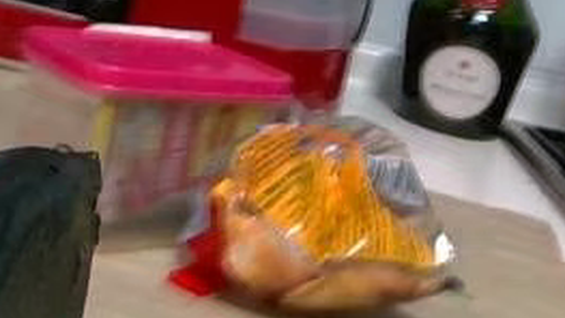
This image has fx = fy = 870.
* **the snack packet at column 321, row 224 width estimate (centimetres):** 7.8
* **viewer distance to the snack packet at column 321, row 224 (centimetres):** 26.7
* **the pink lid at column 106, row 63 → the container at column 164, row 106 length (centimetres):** 2.4
